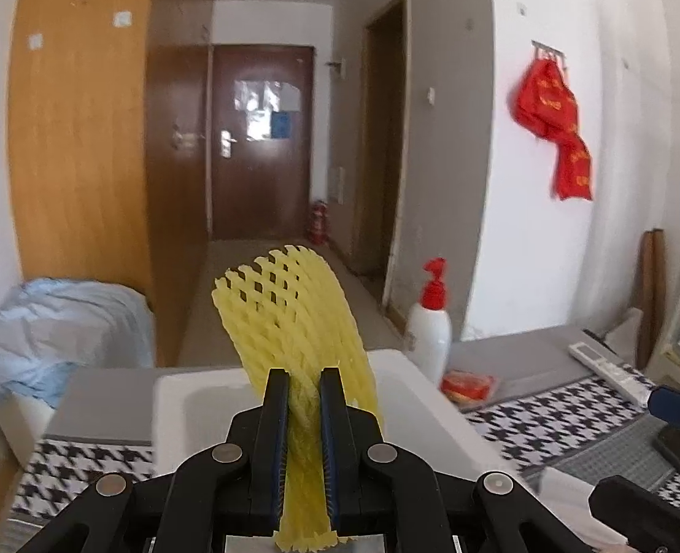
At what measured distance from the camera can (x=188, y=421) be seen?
0.196 metres

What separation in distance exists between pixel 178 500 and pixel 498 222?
5.133 ft

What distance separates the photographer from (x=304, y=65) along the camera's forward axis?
11.046 ft

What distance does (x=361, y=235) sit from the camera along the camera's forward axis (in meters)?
2.936

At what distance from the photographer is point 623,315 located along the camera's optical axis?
6.307 feet

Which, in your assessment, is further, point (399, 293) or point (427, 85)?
point (399, 293)

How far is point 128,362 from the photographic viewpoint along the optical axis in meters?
1.091

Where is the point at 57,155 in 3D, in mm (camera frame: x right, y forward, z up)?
(-994, 1023, 444)

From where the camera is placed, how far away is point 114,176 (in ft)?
3.668

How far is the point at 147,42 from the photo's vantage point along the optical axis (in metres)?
0.989

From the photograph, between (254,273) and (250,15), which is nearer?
(254,273)

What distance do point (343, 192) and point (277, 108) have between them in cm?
115.3

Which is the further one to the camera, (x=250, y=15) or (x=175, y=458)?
(x=250, y=15)

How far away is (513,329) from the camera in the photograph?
1673 mm

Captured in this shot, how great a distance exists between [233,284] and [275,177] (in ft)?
12.268

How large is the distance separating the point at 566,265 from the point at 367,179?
1614 millimetres

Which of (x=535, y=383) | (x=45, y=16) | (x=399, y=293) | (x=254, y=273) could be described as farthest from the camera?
(x=399, y=293)

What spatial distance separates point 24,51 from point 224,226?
291.9 centimetres

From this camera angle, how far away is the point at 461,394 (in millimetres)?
466

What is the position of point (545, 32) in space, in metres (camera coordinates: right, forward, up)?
(0.917, 1.195, 1.039)

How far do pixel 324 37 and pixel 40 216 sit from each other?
3.295 m

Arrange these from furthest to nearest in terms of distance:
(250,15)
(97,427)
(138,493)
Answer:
1. (250,15)
2. (97,427)
3. (138,493)

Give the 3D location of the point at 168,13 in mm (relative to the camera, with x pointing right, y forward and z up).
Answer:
(-707, 1220, 1151)
